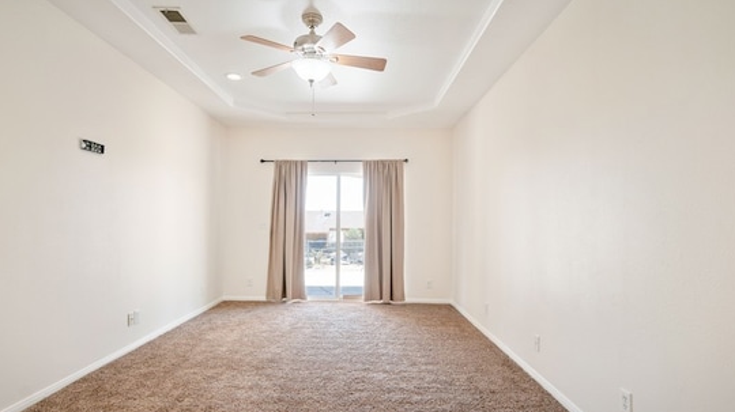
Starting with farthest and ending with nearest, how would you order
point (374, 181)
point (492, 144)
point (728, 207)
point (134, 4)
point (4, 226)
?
point (374, 181) → point (492, 144) → point (134, 4) → point (4, 226) → point (728, 207)

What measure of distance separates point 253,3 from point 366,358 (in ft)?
9.56

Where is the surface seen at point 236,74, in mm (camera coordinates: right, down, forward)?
(-1354, -1349, 3684)

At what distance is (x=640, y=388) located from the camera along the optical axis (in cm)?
167

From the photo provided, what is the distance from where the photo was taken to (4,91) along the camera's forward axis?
207cm

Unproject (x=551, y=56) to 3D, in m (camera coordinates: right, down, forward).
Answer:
(1.29, -1.05, 2.56)

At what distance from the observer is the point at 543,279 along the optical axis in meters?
2.62

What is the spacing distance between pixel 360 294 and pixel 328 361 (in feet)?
8.23

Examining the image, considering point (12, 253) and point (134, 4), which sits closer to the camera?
point (12, 253)

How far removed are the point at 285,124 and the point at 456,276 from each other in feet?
10.9

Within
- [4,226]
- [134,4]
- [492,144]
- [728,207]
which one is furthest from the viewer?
[492,144]

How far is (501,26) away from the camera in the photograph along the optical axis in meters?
2.63

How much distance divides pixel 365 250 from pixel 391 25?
10.6 ft

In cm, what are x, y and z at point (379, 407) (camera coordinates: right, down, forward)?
(7, 130, 224)

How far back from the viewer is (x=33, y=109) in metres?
2.25

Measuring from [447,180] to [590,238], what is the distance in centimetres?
334

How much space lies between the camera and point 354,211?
5510 mm

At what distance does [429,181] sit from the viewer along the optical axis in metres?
5.39

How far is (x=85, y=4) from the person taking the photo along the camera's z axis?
7.83ft

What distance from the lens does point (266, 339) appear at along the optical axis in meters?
3.54

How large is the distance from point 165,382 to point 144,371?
32cm

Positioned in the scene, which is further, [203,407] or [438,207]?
[438,207]

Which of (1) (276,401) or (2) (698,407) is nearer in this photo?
(2) (698,407)
